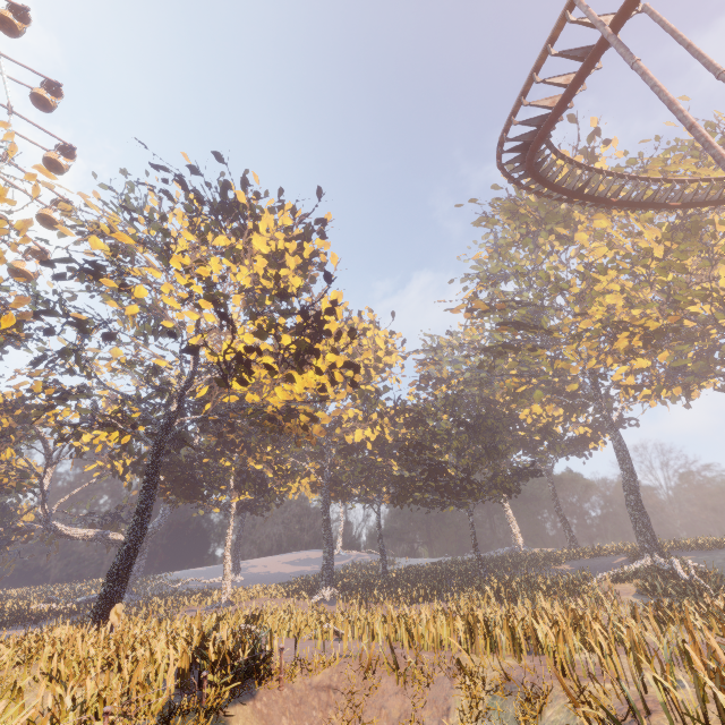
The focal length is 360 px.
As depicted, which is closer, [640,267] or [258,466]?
[640,267]

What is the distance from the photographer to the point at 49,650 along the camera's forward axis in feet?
42.4

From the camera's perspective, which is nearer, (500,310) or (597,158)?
(500,310)

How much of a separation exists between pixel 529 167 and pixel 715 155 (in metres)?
11.6

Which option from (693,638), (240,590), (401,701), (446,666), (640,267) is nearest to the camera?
(693,638)

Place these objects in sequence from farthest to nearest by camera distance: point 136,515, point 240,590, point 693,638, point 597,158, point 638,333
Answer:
1. point 240,590
2. point 597,158
3. point 638,333
4. point 136,515
5. point 693,638

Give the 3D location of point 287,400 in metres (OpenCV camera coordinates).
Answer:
(-5.41, 2.72, 26.02)

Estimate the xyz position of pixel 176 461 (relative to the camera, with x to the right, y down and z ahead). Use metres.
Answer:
(-21.04, 11.19, 40.94)

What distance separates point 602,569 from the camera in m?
32.7

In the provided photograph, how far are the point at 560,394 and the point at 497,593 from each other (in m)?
25.8

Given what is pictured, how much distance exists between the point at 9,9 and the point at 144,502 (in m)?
42.0

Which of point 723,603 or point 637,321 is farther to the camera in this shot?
point 637,321

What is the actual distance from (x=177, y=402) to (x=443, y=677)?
67.3 feet

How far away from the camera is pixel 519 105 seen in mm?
13312

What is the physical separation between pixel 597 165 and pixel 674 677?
44822 mm

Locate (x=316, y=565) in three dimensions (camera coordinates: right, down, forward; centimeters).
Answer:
(-932, 4130, 7362)

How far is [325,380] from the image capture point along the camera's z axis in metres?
23.0

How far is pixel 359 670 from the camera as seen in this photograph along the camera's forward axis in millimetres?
10812

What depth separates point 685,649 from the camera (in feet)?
23.9

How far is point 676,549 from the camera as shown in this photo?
34.3m

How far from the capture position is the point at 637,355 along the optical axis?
29719 mm

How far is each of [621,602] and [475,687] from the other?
1684 cm

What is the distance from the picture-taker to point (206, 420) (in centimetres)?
3319
